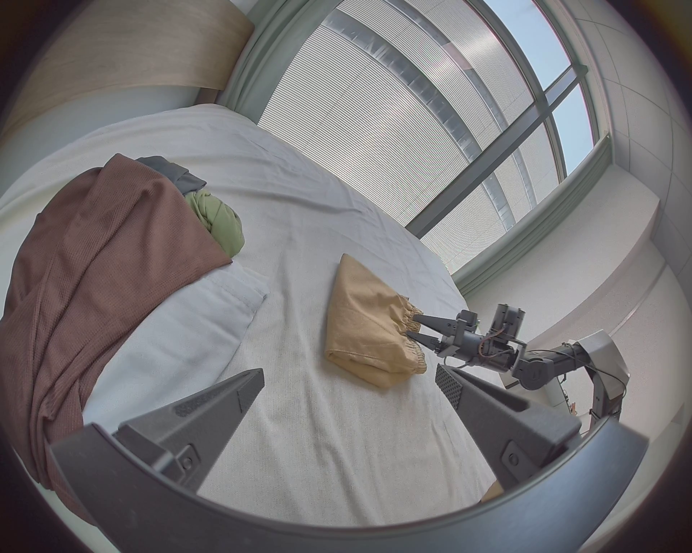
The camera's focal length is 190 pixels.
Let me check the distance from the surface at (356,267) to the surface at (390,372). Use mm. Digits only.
233
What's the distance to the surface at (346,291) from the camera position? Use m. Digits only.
0.337
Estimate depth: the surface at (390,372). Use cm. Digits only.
30.8
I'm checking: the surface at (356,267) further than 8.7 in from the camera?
Yep
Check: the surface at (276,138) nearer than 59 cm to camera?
Nope
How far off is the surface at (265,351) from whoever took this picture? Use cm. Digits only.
21.9
